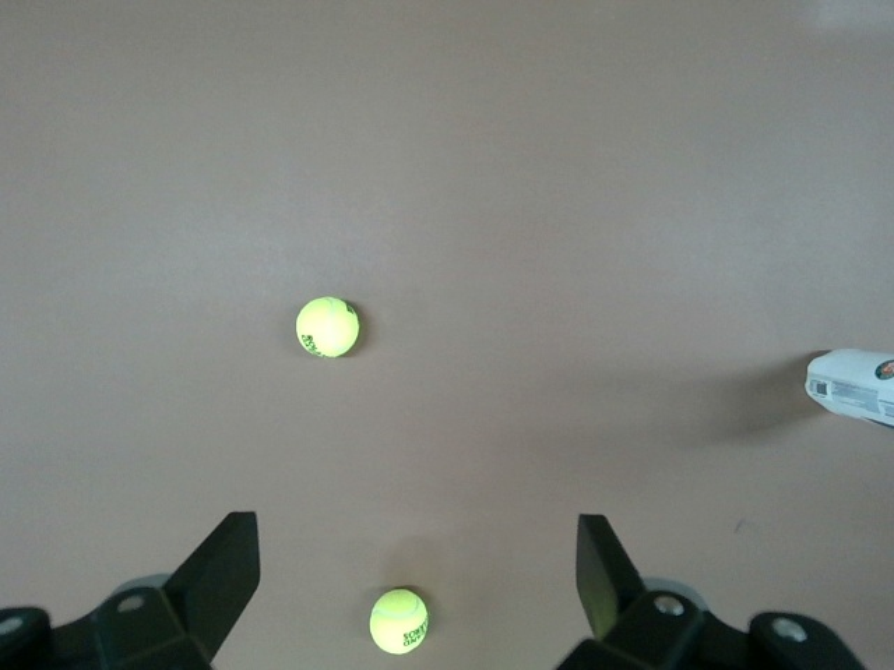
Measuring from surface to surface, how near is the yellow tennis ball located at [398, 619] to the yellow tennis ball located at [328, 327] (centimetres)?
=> 28.5
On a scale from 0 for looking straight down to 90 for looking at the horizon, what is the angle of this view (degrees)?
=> 4
